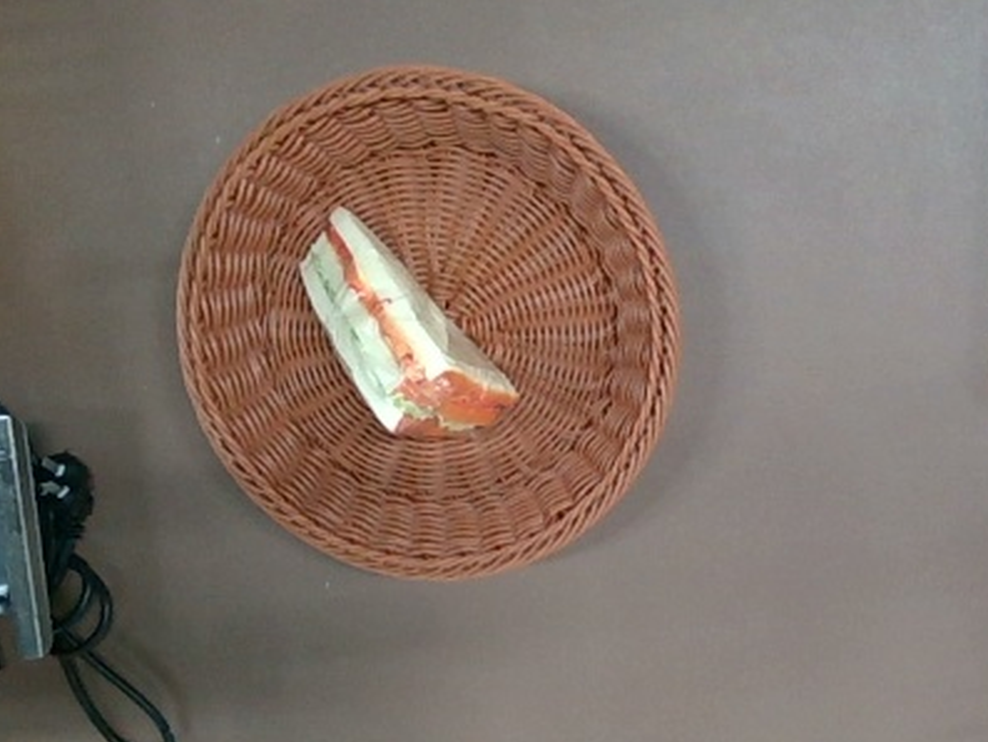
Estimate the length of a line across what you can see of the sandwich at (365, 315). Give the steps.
Real size ≈ 14.3 cm
Opposite edges: (307, 252), (471, 429)
Size in pixels = sqrt((471 - 307)^2 + (429 - 252)^2) = 241 px
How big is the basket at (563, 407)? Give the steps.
Real size ≈ 29.4 cm
Opposite edges: (428, 68), (428, 578)
Size in pixels = 578 - 68 = 510 px
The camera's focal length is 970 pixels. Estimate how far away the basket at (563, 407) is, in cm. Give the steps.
Depth = focal length * real size / size in pixels = 970 * 29.4 / 510 = 55.9 cm
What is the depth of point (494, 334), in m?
0.599
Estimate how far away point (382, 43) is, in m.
0.566
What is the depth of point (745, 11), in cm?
56.0
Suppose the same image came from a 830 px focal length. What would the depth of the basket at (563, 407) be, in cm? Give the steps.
Depth = focal length * real size / size in pixels = 830 * 29.4 / 510 = 47.8 cm
